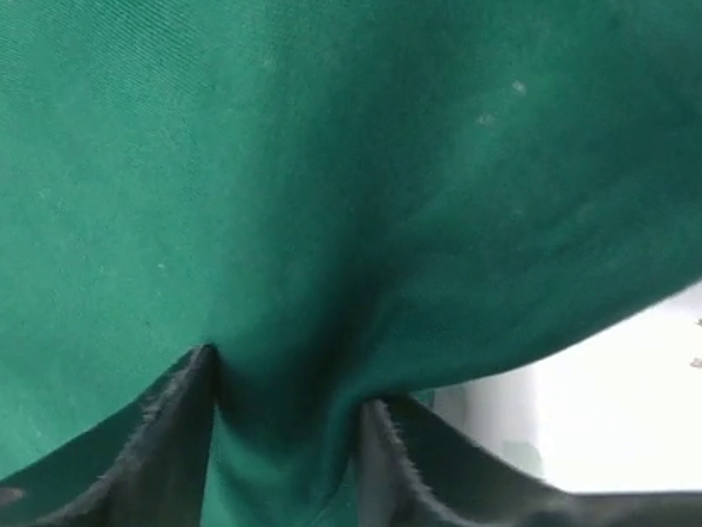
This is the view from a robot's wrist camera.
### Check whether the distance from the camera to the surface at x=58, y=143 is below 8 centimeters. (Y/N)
N

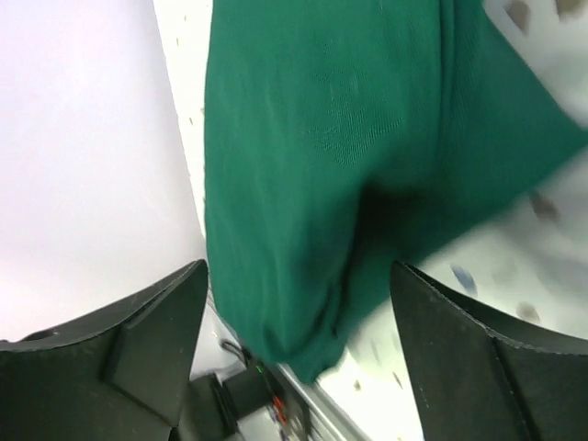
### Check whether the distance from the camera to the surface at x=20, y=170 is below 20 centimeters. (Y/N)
N

